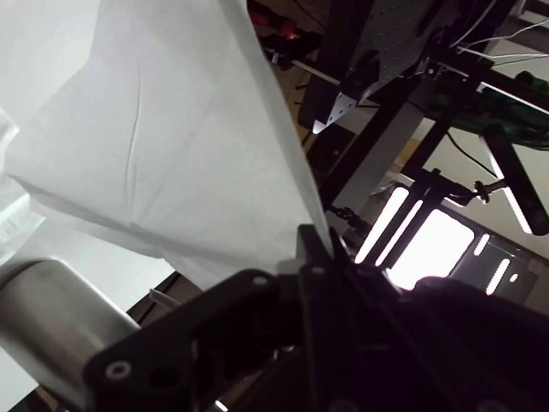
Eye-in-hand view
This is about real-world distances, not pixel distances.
Q: distance between the point at (426, 339) and the point at (538, 119)? A rough figure will do. Spell it out. two hundred forty-six centimetres
closer to camera: the point at (398, 317) or the point at (32, 162)? the point at (398, 317)
The point at (6, 359) or the point at (396, 122), farther from camera? the point at (396, 122)
The point at (538, 119) vs the point at (426, 339): how much deeper into the scene is the first? A rough figure will do. Spell it out. two hundred seven centimetres
Estimate the real-world distance between the point at (398, 317) and the point at (530, 257). A rough figure will do. Spell it out. four hundred forty-six centimetres
